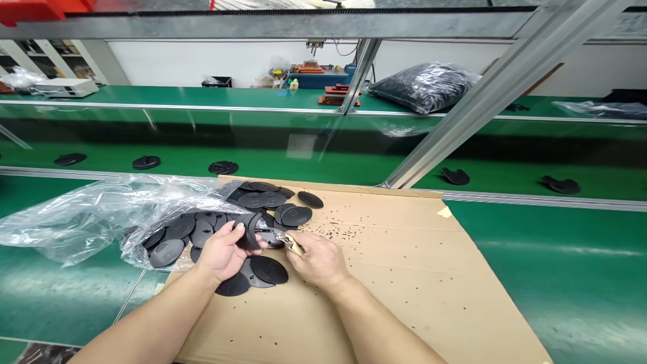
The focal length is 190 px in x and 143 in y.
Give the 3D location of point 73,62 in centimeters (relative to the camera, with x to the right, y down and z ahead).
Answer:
(-279.1, -185.7, 154.7)

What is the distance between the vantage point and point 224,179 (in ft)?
1.445

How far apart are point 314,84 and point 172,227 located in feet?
4.730

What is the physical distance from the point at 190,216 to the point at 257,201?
0.503 ft

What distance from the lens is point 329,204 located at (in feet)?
1.584

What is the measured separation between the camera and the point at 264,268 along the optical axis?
12.29 inches

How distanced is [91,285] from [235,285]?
0.820 ft

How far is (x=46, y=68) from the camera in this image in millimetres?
1397

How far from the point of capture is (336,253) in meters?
0.300

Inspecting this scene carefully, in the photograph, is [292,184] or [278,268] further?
[292,184]

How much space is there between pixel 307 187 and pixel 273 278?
0.939 feet

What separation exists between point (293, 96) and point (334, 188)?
133.1 cm

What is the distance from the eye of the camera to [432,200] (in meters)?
0.566

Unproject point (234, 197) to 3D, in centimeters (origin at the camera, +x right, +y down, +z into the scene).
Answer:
(-19.4, 4.4, 39.6)

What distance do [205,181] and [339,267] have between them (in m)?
0.351

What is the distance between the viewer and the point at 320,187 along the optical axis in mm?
515

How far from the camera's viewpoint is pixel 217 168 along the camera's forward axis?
505 mm

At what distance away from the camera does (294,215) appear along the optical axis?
16.27 inches

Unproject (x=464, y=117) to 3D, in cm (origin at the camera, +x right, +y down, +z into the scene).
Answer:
(20.1, -12.8, 38.8)
